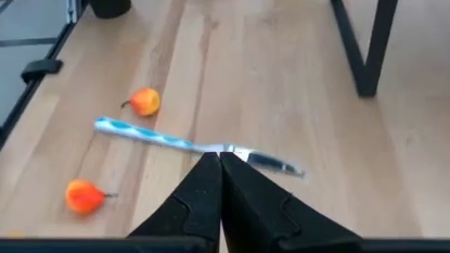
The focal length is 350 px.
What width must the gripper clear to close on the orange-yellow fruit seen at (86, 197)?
Roughly 3.5 centimeters.

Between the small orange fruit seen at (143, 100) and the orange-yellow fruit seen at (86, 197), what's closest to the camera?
The orange-yellow fruit.

